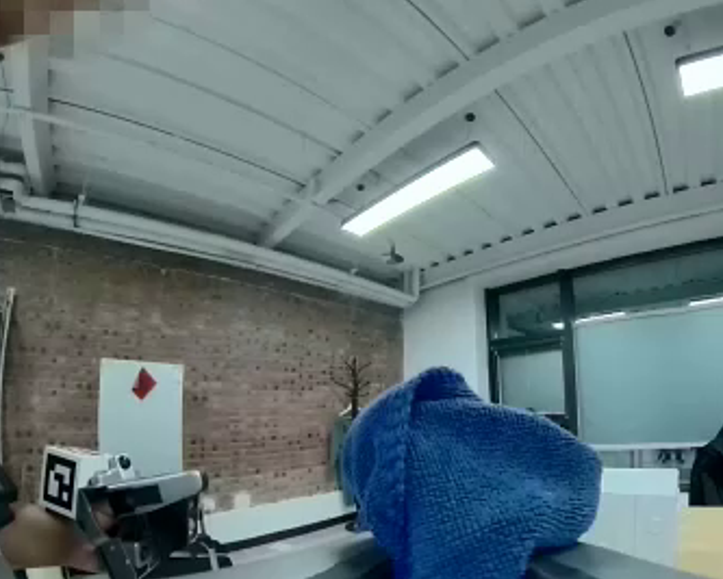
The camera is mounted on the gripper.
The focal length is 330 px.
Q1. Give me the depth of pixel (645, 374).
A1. 87.4 inches

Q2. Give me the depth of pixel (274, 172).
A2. 102.9 inches

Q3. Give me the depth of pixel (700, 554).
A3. 16.6 inches

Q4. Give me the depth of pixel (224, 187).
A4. 109.7 inches

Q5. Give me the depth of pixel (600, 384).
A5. 99.7 inches

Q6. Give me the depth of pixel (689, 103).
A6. 52.1 inches

